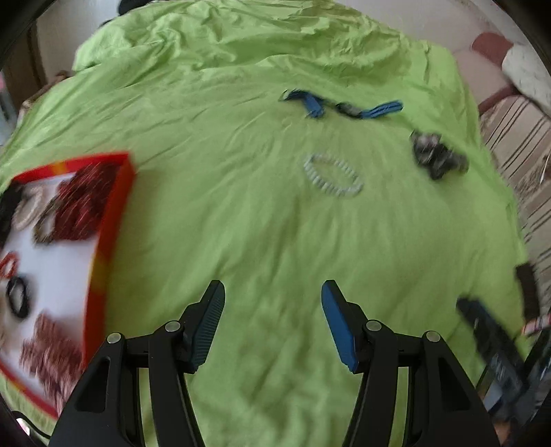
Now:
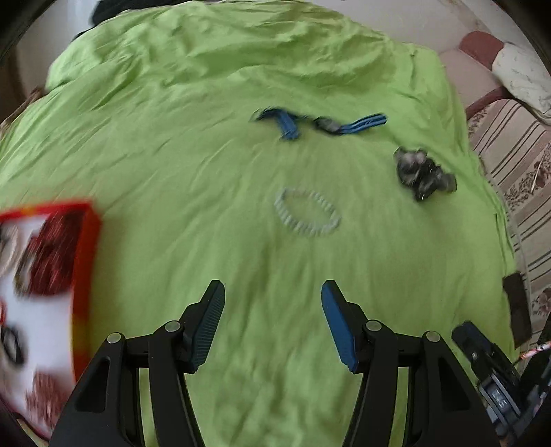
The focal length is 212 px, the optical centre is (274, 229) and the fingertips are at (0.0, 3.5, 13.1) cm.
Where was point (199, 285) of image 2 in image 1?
[233, 229]
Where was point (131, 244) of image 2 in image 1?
[166, 192]
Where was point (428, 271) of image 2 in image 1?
[444, 243]
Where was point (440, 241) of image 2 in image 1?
[454, 218]
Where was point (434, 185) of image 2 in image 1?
[446, 163]
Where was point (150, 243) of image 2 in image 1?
[186, 191]
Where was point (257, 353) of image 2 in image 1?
[286, 298]
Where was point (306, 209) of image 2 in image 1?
[331, 173]
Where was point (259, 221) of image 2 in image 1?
[290, 178]
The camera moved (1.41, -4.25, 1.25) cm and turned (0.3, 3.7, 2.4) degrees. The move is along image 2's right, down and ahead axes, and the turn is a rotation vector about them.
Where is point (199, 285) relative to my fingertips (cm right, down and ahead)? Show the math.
Same point in image 1: (233, 229)
Lens distortion: too large to triangulate
Depth by eye ~ 15.4 cm
Right of the camera ~ -5.8 cm
Down from the camera ~ 4.4 cm
Offset = (right, down, depth) - fingertips = (-5.8, 4.4, 15.4) - (0.0, 3.5, 13.1) = (-5.8, 0.9, 2.3) cm
Would closing now pinch that exact spot? no
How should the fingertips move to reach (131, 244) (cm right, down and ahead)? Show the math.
Same point in image 1: (166, 192)
Lens distortion: too large to triangulate
Depth by eye ~ 15.7 cm
Right of the camera ~ -12.7 cm
Down from the camera ~ 1.4 cm
Offset = (right, down, depth) - fingertips = (-12.7, 1.4, 15.7) - (0.0, 3.5, 13.1) = (-12.7, -2.1, 2.6) cm
Would closing now pinch that exact spot? no
